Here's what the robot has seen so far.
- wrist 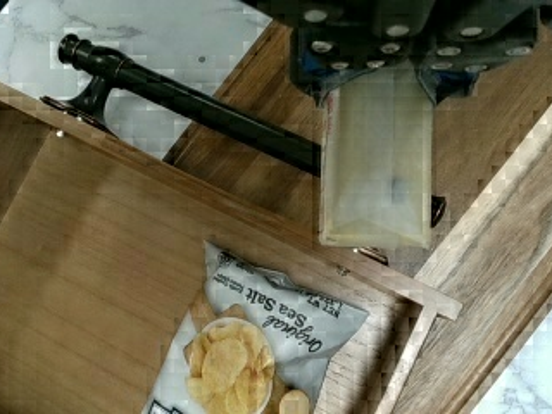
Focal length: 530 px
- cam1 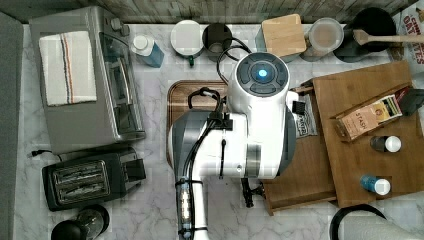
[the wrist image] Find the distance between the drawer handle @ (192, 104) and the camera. About 393 millimetres
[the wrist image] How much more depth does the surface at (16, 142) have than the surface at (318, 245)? About 102 millimetres
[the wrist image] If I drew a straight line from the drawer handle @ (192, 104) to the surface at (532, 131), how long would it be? About 266 millimetres
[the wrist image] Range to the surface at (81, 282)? About 441 millimetres
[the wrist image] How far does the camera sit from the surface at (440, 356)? About 408 millimetres
